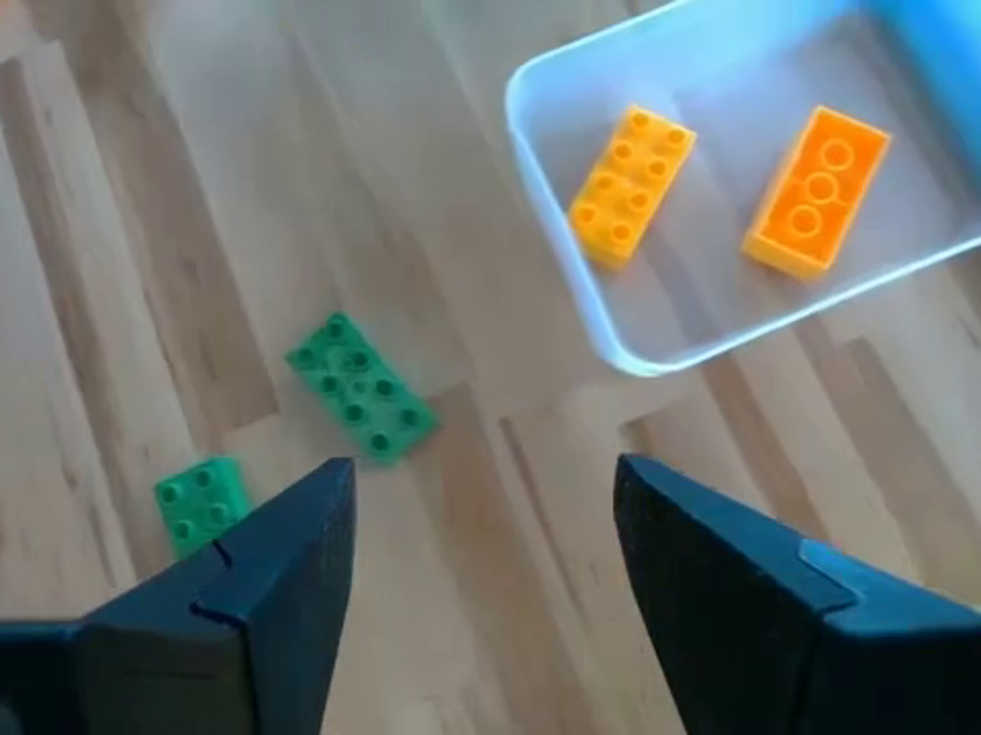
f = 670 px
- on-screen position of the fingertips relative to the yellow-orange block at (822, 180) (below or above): below
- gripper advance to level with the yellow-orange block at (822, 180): 18.8 cm
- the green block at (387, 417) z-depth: 27.6 cm
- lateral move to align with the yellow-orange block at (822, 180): 15.2 cm right
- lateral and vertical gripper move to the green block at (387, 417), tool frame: 2.9 cm left and 6.0 cm down
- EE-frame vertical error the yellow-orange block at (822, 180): 3.3 cm up
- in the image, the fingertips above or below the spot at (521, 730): above
